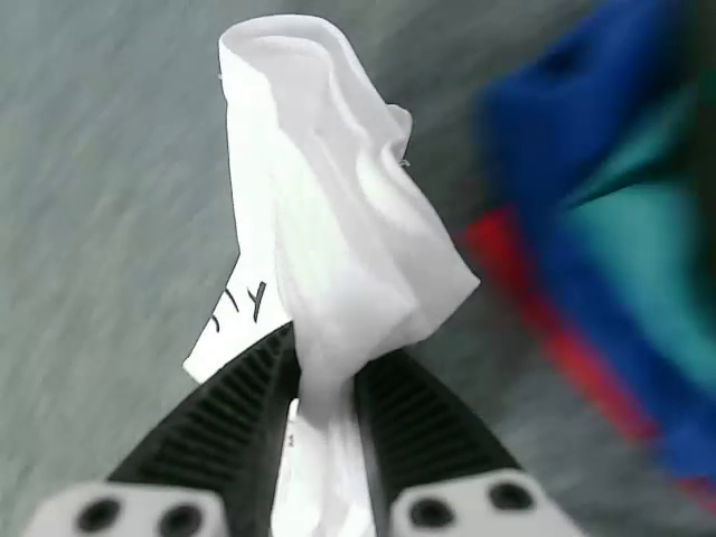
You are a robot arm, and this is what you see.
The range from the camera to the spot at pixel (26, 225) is 32cm.
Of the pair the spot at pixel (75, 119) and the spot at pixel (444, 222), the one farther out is the spot at pixel (75, 119).
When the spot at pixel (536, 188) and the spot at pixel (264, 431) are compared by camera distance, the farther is the spot at pixel (536, 188).
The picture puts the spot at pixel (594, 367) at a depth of 18cm.
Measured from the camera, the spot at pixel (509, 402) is 21cm away.
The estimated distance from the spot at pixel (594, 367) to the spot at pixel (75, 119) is 31cm.
